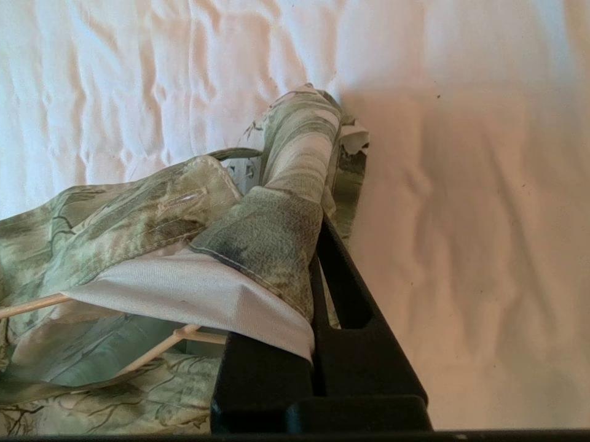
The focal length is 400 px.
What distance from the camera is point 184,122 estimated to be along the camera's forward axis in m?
0.378

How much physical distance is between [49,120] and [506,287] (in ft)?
1.712

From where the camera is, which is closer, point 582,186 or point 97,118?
point 582,186

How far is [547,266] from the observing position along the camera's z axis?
265 mm

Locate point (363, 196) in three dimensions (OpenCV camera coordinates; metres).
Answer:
(0.052, -0.019, 0.314)

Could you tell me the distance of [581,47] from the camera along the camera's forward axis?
23.7 cm

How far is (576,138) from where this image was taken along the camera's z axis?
245 millimetres

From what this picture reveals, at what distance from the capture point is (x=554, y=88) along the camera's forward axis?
246 millimetres

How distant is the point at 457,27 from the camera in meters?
0.262

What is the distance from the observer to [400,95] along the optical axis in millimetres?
286

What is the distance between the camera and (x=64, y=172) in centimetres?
47.3

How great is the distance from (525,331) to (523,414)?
63mm

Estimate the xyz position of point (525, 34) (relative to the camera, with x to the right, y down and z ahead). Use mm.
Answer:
(137, -112, 248)

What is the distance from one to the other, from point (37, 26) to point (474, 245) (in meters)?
0.534

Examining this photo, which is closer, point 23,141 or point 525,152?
point 525,152

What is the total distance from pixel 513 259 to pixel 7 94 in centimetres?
61.6
